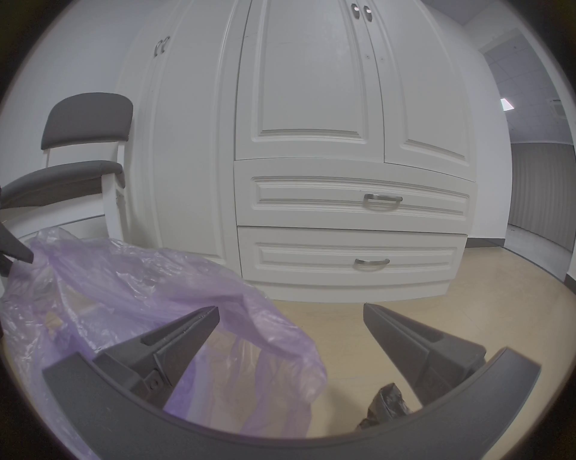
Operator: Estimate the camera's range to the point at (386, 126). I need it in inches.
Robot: 12.7 in
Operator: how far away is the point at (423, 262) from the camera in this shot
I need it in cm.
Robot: 40.4 cm
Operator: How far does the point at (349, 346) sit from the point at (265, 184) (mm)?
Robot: 472 mm
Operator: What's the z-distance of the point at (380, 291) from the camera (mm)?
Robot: 453 mm
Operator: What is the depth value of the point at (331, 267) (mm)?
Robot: 443 mm
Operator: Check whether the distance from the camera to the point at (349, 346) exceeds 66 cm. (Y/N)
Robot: N
